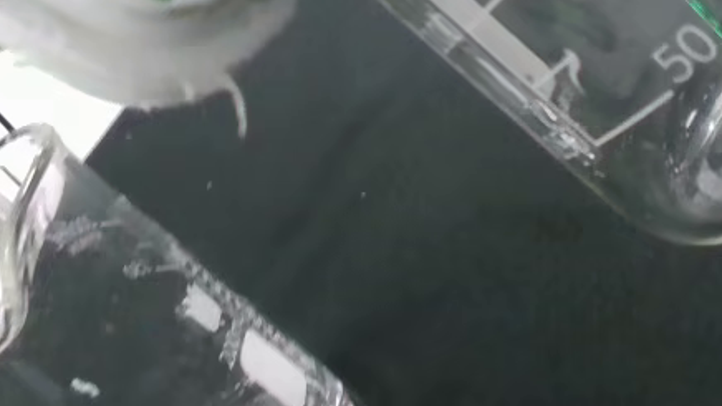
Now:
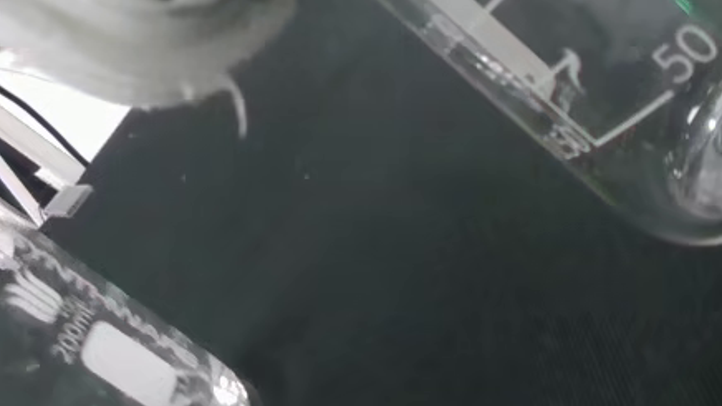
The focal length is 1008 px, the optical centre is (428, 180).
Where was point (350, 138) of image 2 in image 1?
[407, 164]
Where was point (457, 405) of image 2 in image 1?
out of view
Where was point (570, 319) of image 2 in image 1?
[681, 345]
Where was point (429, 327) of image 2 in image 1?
[534, 345]
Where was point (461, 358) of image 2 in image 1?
[574, 375]
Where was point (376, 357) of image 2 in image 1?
[482, 370]
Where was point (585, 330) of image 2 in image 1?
[697, 355]
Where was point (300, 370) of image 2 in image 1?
[399, 379]
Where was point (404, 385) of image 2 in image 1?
[518, 396]
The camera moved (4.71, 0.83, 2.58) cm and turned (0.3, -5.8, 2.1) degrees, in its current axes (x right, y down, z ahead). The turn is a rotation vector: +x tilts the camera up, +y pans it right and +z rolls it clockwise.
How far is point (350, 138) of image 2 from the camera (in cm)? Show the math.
Match in image 1: (407, 164)
Lens distortion: small
Without the rotation = (407, 164) rotated by (-0.3, 5.8, -2.1) degrees = (509, 168)
Shift in x = 509 − 350 = 159 px
Pixels from centre = 509 − 428 = 81 px
Depth = (focal length × move right − pixels from centre × move ahead) ÷ shift = (1008 × 4.71 − 81 × 2.58) ÷ 159 = (4747.68 − 208.98) ÷ 159 = 4538.7 ÷ 159 = 28.5 cm
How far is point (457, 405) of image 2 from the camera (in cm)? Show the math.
Match in image 1: out of view, so can't triangulate
Depth ≈ 17.2 cm
